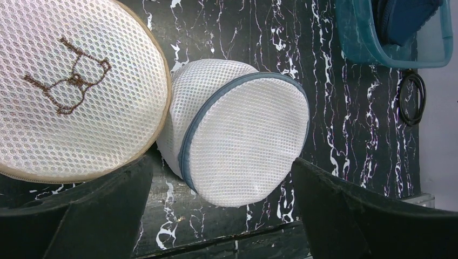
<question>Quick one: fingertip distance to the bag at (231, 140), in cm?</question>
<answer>10.1</answer>
